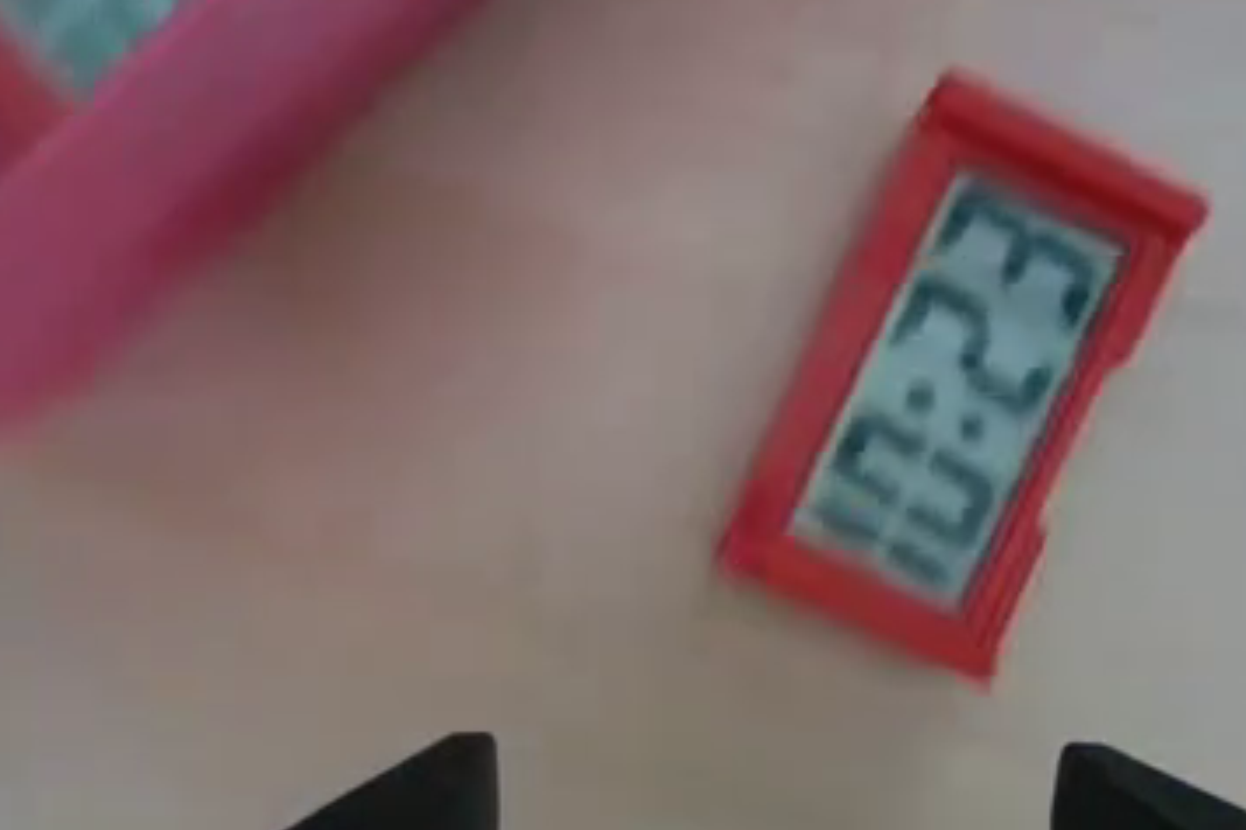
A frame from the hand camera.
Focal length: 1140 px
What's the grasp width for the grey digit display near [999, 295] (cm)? 2.3 centimetres
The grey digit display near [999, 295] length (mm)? 48 millimetres
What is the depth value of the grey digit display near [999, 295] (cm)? 13.9 centimetres
